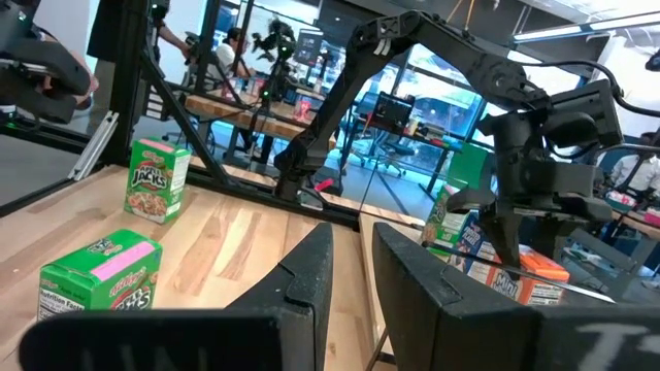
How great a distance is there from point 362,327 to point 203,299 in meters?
0.210

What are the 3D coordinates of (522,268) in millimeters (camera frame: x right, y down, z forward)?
(219, 97, 380)

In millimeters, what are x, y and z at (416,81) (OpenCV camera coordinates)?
(1102, -1272, 4256)

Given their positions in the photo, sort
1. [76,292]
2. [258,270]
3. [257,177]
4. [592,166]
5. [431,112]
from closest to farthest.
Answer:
[76,292] → [592,166] → [258,270] → [257,177] → [431,112]

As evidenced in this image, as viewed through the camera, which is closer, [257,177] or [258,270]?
[258,270]

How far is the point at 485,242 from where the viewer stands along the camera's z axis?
48.6 centimetres

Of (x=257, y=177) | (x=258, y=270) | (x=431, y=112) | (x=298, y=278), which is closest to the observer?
(x=298, y=278)

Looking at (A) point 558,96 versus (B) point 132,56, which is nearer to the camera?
(A) point 558,96

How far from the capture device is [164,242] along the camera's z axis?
1.629 feet

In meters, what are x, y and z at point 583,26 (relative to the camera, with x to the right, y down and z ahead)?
(2.620, -1.611, 3.446)

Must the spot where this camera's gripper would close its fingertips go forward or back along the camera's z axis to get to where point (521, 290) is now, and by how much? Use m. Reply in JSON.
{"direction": "forward", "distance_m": 0.266}

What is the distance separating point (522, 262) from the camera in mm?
384

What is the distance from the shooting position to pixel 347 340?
16.68 inches

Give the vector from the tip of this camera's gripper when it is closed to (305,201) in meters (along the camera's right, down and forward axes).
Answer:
(-0.062, 0.024, 0.659)

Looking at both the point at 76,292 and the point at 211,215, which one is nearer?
the point at 76,292

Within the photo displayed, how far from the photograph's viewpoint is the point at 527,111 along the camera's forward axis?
0.423 metres

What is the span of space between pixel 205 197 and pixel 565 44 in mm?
5013

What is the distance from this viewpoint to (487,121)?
0.458 metres

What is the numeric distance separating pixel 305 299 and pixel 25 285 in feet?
1.422

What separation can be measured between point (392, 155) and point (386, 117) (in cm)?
64.0

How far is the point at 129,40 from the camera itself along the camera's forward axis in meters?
0.617

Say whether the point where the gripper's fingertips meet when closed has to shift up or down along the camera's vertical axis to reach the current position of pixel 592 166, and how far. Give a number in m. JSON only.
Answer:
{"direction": "up", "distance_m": 0.036}

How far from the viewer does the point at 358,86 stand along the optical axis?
63.1 centimetres

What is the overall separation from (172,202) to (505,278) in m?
0.491

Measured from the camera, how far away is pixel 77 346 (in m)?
0.035

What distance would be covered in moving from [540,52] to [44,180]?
505.3 cm

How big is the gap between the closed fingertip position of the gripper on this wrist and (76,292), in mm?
218
